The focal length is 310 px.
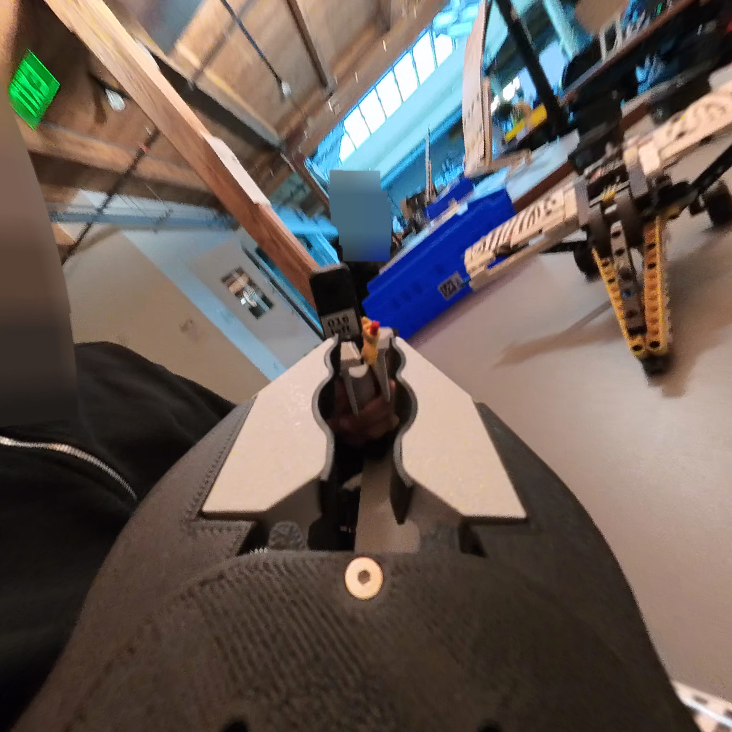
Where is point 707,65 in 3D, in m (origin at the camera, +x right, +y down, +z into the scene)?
(0.489, -0.431, 0.440)

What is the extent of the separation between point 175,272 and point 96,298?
99.1cm

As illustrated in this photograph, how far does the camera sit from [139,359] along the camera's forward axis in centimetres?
38.3

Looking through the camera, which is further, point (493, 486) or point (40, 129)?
point (40, 129)

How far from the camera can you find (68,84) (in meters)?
2.567

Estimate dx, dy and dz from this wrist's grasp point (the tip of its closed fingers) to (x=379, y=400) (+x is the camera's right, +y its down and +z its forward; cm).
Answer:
(1.3, 4.7, 14.3)

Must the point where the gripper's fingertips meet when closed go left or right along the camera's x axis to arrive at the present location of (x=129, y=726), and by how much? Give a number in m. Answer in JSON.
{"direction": "left", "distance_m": 0.028}

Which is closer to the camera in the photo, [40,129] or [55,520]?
[55,520]

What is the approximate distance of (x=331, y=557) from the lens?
0.173 ft

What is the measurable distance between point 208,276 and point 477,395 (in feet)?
16.451

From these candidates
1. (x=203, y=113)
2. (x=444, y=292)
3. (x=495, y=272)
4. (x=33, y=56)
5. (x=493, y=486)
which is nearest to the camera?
(x=493, y=486)

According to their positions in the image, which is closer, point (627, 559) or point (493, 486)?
point (493, 486)

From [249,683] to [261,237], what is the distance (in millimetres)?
2116

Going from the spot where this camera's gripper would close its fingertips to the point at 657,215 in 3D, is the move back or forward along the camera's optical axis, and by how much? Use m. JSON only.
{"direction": "forward", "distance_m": 0.053}

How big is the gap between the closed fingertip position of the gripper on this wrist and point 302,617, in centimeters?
11.9

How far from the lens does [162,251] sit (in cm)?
403.0

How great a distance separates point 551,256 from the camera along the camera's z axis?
0.414m

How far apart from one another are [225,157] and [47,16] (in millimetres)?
1827

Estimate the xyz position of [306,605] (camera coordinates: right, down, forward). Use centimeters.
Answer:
(-0.9, 3.6, 4.7)

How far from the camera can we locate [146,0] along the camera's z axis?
167.2 cm

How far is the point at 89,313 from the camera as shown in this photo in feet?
12.849

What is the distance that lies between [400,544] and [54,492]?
9.95 inches

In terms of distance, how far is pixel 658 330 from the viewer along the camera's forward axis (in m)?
0.182

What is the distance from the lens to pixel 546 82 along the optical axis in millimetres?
1249

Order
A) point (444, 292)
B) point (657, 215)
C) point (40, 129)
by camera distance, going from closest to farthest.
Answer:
1. point (657, 215)
2. point (444, 292)
3. point (40, 129)

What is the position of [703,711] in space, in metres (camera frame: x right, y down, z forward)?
(0.096, 0.098, 0.087)

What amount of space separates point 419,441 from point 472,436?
0.046 feet
